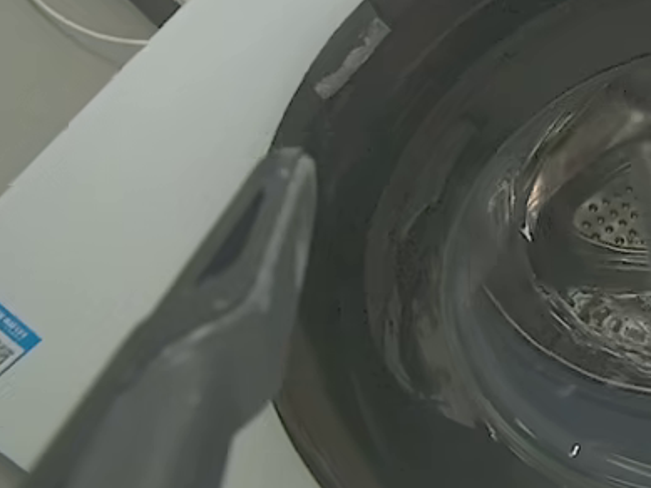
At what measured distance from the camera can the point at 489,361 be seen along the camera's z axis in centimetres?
49.9

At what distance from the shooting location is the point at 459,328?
0.485m

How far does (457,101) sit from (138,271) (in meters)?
0.226

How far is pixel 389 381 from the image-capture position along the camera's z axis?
480 mm

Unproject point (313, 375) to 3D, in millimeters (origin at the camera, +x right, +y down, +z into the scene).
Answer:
(-5, 70, 472)

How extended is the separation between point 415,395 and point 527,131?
6.73 inches

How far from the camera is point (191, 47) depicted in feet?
1.382

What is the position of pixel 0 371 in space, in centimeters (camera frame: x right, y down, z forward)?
(-20.5, 7.9, 59.3)

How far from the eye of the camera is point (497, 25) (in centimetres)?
35.0

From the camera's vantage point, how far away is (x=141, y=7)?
44.87 inches

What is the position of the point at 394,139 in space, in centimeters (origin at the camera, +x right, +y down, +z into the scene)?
(3.2, -5.0, 39.3)

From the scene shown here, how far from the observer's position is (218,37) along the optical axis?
0.413m

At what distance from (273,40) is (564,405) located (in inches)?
11.57

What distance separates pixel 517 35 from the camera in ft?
1.159

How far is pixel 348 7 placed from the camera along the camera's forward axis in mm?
379

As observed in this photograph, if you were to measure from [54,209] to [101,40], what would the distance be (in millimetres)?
602

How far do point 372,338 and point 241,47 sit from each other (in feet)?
0.565

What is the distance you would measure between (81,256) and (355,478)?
0.673 feet
